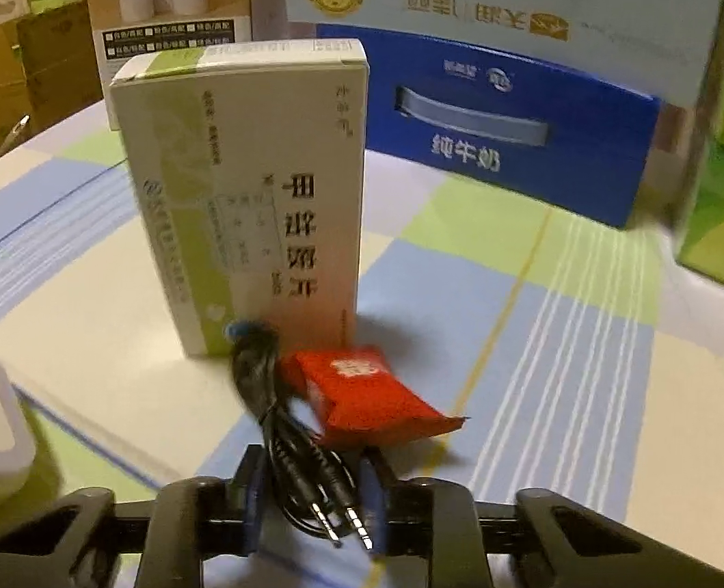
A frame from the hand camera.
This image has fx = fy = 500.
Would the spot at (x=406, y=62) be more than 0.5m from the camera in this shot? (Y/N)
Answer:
N
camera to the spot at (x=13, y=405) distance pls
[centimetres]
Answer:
15.4
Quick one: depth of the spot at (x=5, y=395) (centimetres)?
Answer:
15.4
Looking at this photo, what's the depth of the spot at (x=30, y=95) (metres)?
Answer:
0.834
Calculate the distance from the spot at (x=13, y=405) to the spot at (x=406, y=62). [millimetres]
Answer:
293
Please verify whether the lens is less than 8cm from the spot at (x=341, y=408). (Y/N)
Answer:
N
